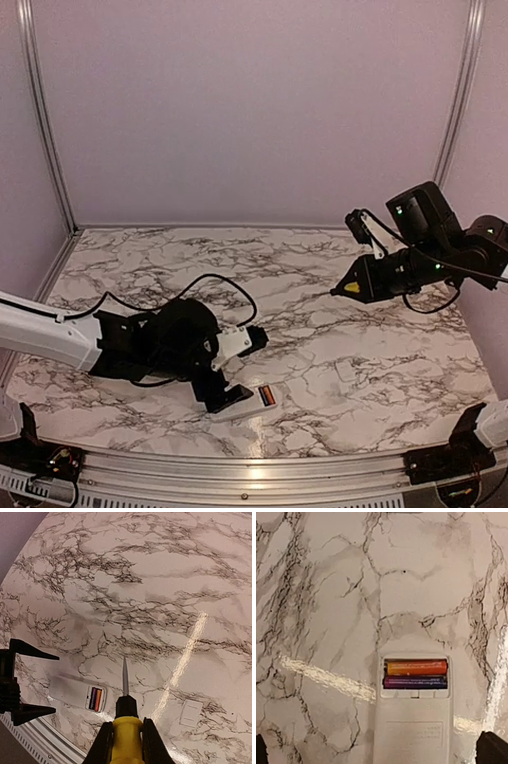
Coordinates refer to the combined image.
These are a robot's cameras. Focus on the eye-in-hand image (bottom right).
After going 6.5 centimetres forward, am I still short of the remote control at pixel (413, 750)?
No

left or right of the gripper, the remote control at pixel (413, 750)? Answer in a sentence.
The lateral correction needed for the remote control at pixel (413, 750) is to the right.

